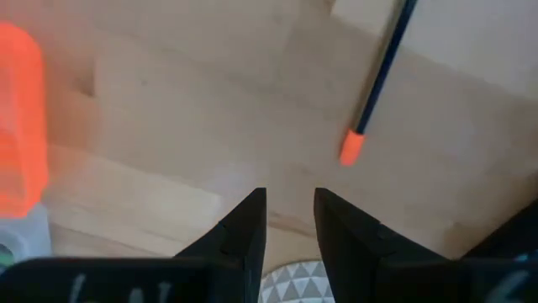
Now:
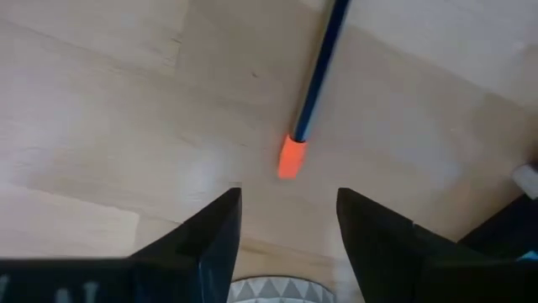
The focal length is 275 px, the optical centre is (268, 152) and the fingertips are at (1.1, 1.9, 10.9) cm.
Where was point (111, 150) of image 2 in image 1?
[208, 141]
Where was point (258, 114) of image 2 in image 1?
[328, 112]
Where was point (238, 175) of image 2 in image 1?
[306, 162]
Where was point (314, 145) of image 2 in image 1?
[371, 139]
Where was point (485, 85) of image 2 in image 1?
[515, 92]
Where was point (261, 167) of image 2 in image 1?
[325, 156]
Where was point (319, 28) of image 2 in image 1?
[380, 48]
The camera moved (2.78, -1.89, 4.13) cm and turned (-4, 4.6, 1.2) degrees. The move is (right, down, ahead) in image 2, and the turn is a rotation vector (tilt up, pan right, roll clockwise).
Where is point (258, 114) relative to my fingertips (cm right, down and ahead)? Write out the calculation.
Match in image 1: (328, 112)
Lens distortion: small
Without the rotation = (328, 112) rotated by (4, -4.6, -1.2) degrees = (305, 92)
Parallax in x = 305 - 258 = 47 px
Pixels from centre = 305 - 268 = 37 px
Depth = (focal length × move right - pixels from centre × move ahead) / parallax = (275 × 2.78 - 37 × 4.13) / 47 = (764.5 - 152.81) / 47 = 611.69 / 47 = 13.0 cm
Right of the camera = (x - centre x) × depth / focal length = (258 - 268) × 13.0 / 275 = -0.5 cm
Down from the camera = (y - centre y) × depth / focal length = (114 - 152) × 13.0 / 275 = -1.8 cm
Offset = (right, down, depth) - fingertips = (-0.5, -1.8, 13.0) - (1.1, 1.9, 10.9) = (-1.6, -3.7, 2.1) cm
Between the fingers? no
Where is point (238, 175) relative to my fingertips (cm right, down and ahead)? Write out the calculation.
Match in image 1: (306, 162)
Lens distortion: small
Without the rotation = (306, 162) rotated by (4, -4.6, -1.2) degrees = (284, 142)
Parallax in x = 284 - 238 = 46 px
Pixels from centre = 284 - 268 = 16 px
Depth = (focal length × move right - pixels from centre × move ahead) / parallax = (275 × 2.78 - 16 × 4.13) / 46 = (764.5 - 66.08) / 46 = 698.42 / 46 = 15.2 cm
Right of the camera = (x - centre x) × depth / focal length = (238 - 268) × 15.2 / 275 = -1.7 cm
Down from the camera = (y - centre y) × depth / focal length = (175 - 152) × 15.2 / 275 = 1.3 cm
Offset = (right, down, depth) - fingertips = (-1.7, 1.3, 15.2) - (1.1, 1.9, 10.9) = (-2.8, -0.6, 4.3) cm
Between the fingers? no
